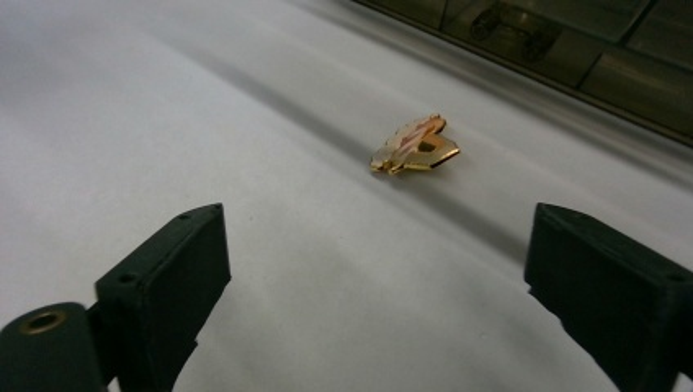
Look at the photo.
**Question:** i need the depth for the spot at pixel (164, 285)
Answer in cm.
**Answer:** 6.2 cm.

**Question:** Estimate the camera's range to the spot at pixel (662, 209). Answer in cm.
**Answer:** 13.1 cm.

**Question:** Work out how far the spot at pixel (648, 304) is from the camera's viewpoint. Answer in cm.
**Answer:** 5.7 cm.

